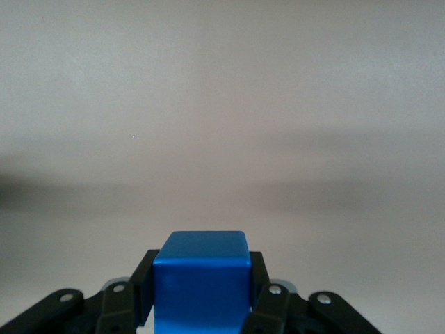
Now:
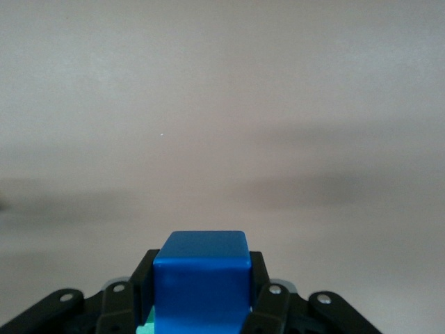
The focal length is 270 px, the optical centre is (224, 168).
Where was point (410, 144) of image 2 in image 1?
[380, 159]
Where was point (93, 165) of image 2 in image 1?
[65, 163]
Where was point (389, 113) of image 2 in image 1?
[360, 127]
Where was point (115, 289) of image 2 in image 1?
on the gripper
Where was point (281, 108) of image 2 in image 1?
[252, 117]
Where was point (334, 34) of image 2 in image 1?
[307, 46]
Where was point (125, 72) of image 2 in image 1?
[99, 74]
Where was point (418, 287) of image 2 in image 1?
[385, 302]
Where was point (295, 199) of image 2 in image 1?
[264, 208]
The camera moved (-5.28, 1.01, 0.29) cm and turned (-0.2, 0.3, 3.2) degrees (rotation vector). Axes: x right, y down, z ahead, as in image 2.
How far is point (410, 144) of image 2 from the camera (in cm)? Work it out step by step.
Same point in image 1: (380, 159)
Lens distortion: small
With the camera's turn undone = (380, 159) rotated by (0.2, -0.3, -3.2) degrees = (377, 149)
Parallax in x = 377 - 410 = -33 px
Pixels from centre = 377 - 224 = 153 px
Depth = (focal length * move right - pixels from centre * move ahead) / parallax = (270 * (-5.28) - 153 * 0.29) / (-33) = (-1425.6 - 44.37) / (-33) = -1469.97 / (-33) = 44.5 cm
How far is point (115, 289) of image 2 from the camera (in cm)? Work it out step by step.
Same point in image 1: it moves with the camera, so can't triangulate
Depth by eye: about 11.3 cm
